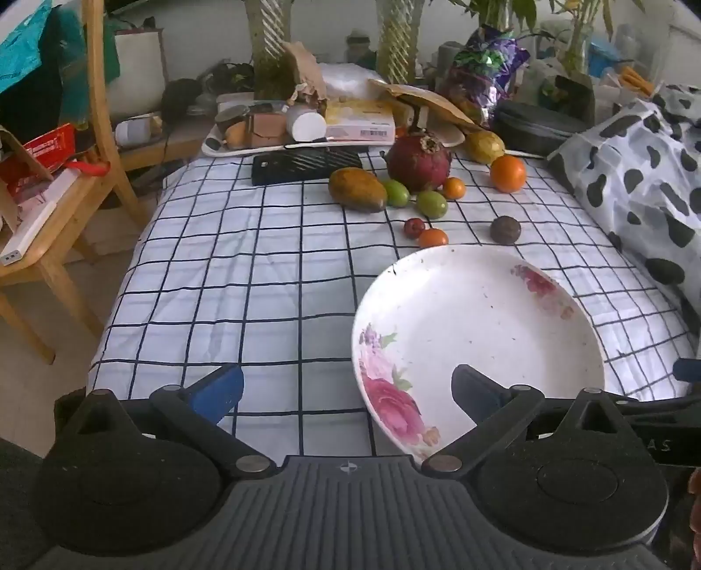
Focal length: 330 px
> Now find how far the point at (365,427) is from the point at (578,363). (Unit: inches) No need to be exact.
7 inches
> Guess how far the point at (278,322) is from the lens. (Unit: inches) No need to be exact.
10 inches
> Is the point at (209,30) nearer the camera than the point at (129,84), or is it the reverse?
The point at (129,84)
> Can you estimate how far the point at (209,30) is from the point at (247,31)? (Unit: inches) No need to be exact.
5 inches
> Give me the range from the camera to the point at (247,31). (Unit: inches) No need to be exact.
31 inches
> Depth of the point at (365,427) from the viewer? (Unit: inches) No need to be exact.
8 inches
